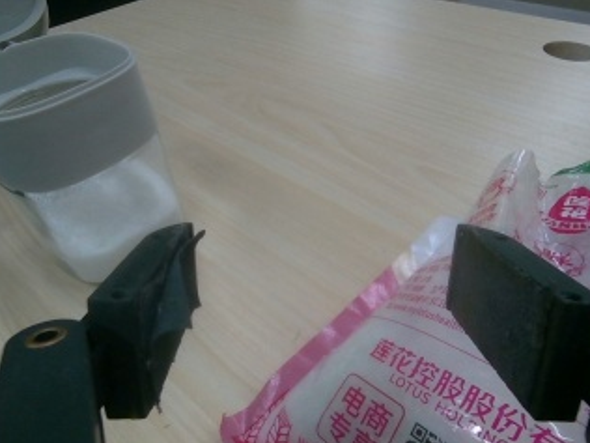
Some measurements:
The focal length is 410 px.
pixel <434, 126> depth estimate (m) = 0.318
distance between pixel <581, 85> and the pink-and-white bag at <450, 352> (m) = 0.343
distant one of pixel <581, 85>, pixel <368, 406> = pixel <581, 85>
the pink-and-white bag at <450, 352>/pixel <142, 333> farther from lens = pink-and-white bag at <450, 352>
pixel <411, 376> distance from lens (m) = 0.126
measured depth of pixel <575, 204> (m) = 0.175
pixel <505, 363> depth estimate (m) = 0.079
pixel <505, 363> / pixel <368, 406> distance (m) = 0.060
